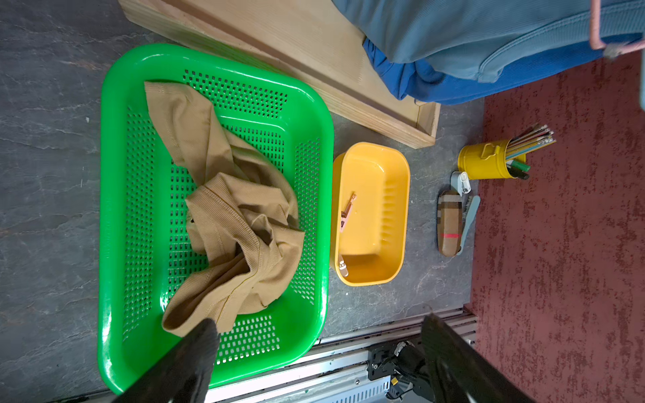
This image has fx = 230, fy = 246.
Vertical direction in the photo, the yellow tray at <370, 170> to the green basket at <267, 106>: up.
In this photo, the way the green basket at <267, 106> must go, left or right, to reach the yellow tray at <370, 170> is right.
